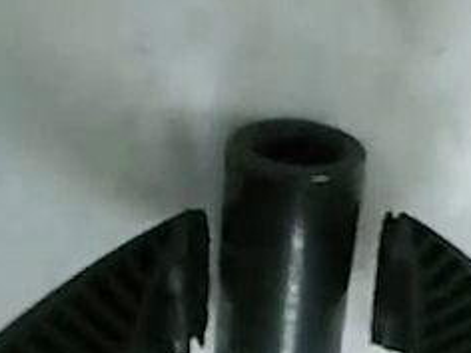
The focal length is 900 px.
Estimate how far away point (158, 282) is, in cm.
11.6
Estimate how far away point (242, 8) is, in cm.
12.5
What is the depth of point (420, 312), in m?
0.108
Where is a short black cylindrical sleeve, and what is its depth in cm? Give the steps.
Location: (290, 208)
Opposite edges: (220, 255), (352, 263)
Size in the image = √((352 − 220)² + (263 − 255)²) = 132 px
Real size ≈ 2.0 cm
Depth = focal length × real size ÷ size in the image = 900 × 2.0 ÷ 132 = 13.6 cm
